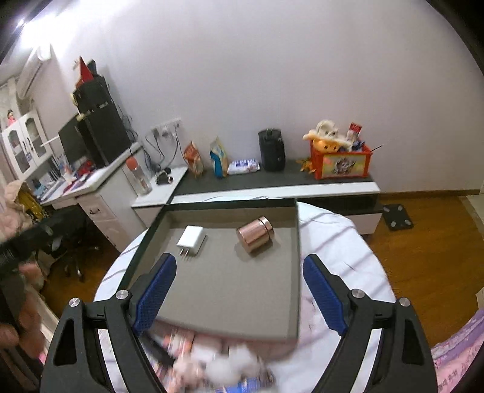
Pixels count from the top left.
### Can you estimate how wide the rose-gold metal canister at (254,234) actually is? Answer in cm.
5.7 cm

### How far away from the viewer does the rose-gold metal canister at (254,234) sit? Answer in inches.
11.7 in

